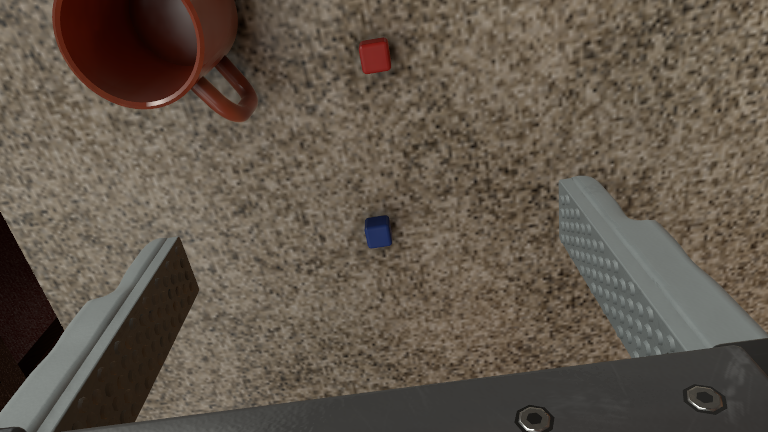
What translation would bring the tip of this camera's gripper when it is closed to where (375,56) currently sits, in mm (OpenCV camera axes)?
(-2, -113, 205)

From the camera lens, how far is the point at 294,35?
38.3 cm

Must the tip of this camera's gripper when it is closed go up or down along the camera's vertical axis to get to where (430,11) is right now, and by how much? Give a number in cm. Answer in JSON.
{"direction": "up", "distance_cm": 14.6}

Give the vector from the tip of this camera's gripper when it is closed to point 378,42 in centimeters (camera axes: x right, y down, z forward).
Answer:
(0.0, -12.2, 20.3)

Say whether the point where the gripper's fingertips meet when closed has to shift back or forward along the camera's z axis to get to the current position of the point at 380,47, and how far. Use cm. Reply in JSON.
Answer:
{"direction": "forward", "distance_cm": 20.3}

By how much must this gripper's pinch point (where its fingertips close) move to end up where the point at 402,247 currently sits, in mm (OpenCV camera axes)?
(19, 20, 298)

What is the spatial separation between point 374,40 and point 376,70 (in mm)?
21

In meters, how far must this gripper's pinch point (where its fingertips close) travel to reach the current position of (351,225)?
0.289

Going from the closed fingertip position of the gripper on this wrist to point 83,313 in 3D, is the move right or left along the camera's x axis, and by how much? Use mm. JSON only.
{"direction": "left", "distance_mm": 68}

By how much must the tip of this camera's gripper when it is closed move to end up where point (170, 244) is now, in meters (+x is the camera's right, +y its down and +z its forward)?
(-0.057, 0.002, -0.006)

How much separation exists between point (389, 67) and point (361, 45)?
24 mm

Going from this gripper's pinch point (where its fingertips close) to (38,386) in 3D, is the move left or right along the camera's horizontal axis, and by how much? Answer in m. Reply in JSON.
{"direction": "left", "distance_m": 0.065}

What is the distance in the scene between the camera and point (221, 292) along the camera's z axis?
484mm

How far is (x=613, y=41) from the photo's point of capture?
15.16 inches

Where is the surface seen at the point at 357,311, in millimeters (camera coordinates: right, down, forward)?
(-24, 85, 493)

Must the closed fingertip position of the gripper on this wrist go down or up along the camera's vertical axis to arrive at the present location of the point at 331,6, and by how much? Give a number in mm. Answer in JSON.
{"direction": "up", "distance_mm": 148}

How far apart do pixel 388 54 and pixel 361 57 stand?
0.060ft

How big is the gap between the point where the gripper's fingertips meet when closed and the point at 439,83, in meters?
0.259

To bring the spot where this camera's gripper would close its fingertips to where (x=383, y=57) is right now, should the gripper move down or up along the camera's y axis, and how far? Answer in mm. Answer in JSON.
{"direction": "up", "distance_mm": 113}

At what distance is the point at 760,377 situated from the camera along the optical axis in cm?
6.9
